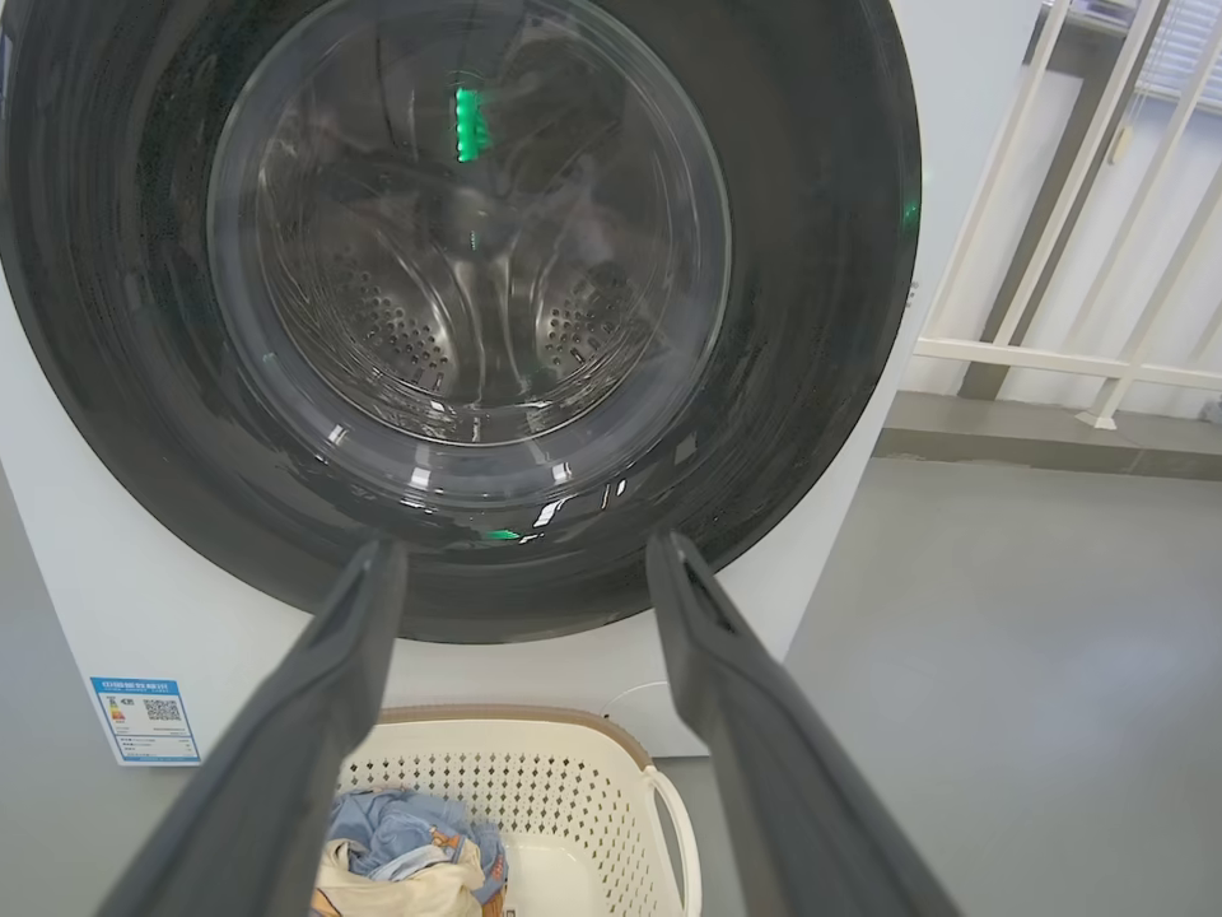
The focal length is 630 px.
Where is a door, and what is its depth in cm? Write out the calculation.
Pixel: (113, 319)
Edges: (22, 322), (899, 322)
Apparent span = 899 − 22 = 877 px
Actual span ≈ 44.2 cm
Distance = focal length × actual span / apparent span = 630 × 44.2 / 877 = 31.8 cm
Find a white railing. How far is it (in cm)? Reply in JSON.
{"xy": [1068, 357], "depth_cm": 119.3}
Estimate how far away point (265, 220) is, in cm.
33.4
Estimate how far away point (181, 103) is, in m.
0.281
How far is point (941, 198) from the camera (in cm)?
34.5
